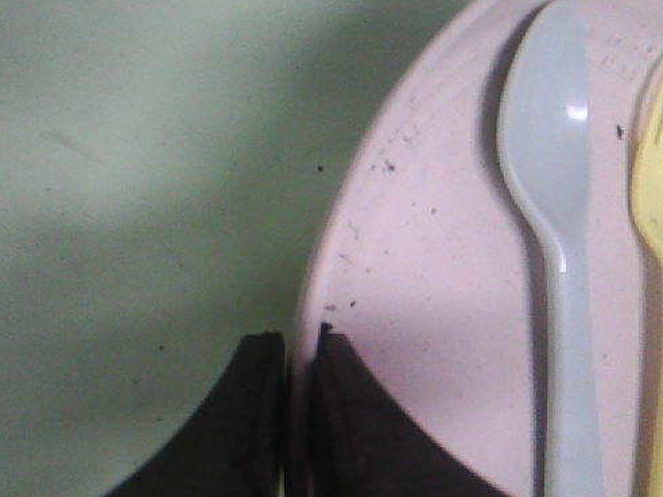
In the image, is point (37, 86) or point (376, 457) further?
point (37, 86)

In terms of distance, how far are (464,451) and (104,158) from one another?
11.2cm

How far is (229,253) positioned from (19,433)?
6.6 centimetres

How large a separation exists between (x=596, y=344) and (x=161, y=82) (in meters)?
0.14

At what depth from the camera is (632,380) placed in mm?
198

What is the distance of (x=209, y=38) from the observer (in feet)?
0.59

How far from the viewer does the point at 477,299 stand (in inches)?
6.44

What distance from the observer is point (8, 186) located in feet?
0.48

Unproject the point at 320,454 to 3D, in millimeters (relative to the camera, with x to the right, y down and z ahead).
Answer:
(-2, 30, 99)

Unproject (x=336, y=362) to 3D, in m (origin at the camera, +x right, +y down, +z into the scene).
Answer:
(0.001, 0.018, 0.107)

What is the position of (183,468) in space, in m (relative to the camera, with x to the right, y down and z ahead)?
(-0.017, 0.025, 0.074)

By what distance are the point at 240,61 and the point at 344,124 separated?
0.126ft

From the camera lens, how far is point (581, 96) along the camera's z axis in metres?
0.17

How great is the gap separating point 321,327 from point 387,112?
0.142ft

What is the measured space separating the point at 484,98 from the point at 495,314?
53mm

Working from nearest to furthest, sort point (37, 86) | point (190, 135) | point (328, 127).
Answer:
point (37, 86) → point (190, 135) → point (328, 127)

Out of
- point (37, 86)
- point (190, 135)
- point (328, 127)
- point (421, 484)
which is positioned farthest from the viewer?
point (328, 127)

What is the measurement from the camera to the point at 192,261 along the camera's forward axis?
0.17 m

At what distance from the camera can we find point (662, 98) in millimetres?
192

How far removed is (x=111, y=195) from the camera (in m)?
0.16

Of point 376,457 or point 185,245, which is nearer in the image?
point 376,457

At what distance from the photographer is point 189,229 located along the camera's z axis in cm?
17.0

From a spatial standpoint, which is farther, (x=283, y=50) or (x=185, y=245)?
(x=283, y=50)
